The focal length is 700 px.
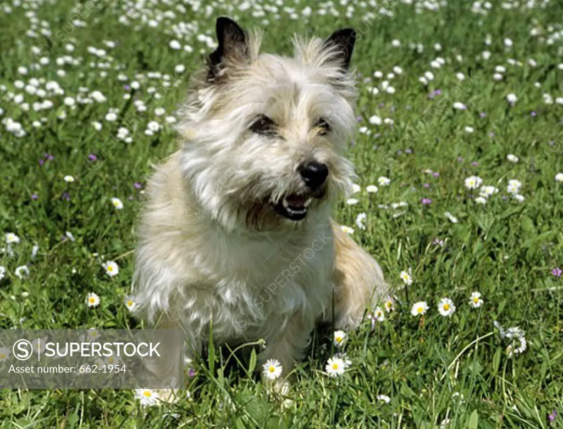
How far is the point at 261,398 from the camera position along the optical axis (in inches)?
110

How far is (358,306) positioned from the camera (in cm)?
360

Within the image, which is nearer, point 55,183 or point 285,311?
point 285,311

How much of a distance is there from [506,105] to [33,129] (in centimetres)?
404

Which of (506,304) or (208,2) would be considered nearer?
(506,304)

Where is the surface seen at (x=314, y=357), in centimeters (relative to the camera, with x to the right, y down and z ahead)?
(16, 71, 345)

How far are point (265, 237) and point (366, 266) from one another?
2.53 feet

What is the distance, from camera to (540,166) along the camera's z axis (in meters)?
5.17

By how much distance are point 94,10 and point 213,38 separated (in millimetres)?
1770

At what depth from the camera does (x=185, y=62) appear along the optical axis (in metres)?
7.08

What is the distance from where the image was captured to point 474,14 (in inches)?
350

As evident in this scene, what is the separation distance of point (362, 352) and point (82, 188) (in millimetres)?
2181

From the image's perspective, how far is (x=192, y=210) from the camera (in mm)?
3076

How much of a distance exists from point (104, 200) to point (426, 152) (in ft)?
8.29

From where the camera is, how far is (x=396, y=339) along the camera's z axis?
3.22 metres

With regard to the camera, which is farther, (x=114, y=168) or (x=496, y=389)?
(x=114, y=168)

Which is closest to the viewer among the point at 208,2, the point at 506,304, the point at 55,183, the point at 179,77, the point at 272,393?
the point at 272,393

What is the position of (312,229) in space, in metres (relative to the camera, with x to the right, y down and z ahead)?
(0.14, 0.07, 3.13)

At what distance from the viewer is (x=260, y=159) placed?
2.86m

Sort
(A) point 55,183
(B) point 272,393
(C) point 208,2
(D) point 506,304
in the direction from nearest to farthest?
(B) point 272,393 → (D) point 506,304 → (A) point 55,183 → (C) point 208,2

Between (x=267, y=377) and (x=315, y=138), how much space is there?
1.05 metres

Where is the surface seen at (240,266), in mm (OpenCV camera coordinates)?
(-180, 227, 3072)

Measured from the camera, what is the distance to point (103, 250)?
397cm
